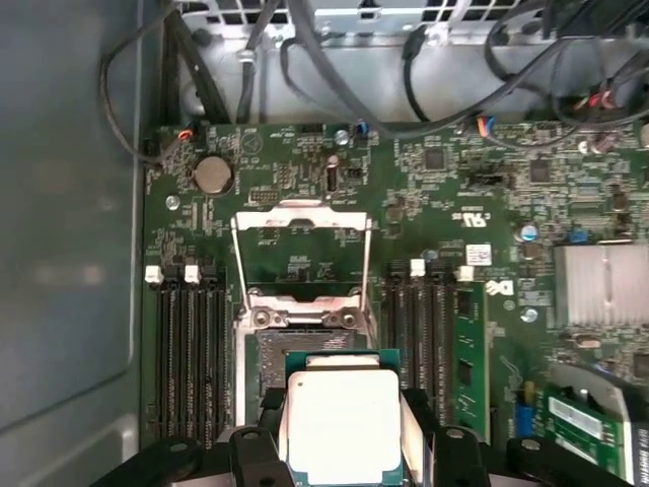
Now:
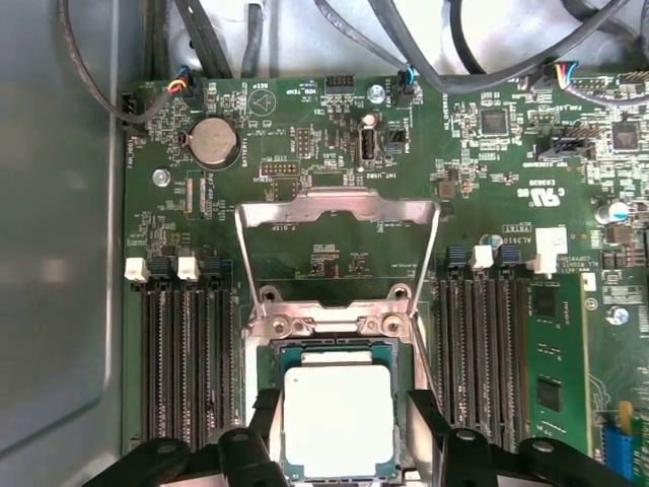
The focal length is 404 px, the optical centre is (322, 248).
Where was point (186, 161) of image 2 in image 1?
[192, 189]
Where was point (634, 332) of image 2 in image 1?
[542, 328]
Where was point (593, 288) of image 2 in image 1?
[511, 293]
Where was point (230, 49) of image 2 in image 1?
[228, 98]
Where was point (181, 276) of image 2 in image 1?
[187, 280]
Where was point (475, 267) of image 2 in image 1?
[411, 275]
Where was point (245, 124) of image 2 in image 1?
[238, 160]
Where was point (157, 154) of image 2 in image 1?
[169, 184]
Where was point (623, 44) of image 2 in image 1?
[541, 97]
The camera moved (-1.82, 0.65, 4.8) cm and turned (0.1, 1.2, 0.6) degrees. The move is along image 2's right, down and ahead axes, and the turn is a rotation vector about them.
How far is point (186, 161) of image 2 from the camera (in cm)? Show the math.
Match in image 1: (192, 189)
Lens distortion: small
Without the rotation = (192, 189) rotated by (-0.1, -1.2, -0.6) degrees = (182, 191)
Shift in y = 191 - 161 = 30 px
Pixels from centre = 191 - 248 = -57 px
Depth = (focal length * move down - pixels from centre * move ahead) / shift = (404 * 0.65 - (-57) * 4.8) / 30 = (262.6 - (-273.6)) / 30 = 536.2 / 30 = 17.9 cm
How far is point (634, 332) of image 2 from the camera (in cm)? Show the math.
Match in image 1: (542, 328)
Lens distortion: small
Without the rotation = (542, 328) rotated by (-0.1, -1.2, -0.6) degrees = (532, 326)
Shift in x = 532 - 634 = -102 px
Pixels from centre = 532 - 322 = 210 px
Depth = (focal length * move right - pixels from centre * move ahead) / shift = (404 * (-1.82) - 210 * 4.8) / (-102) = (-735.28 - 1008) / (-102) = -1743.28 / (-102) = 17.1 cm
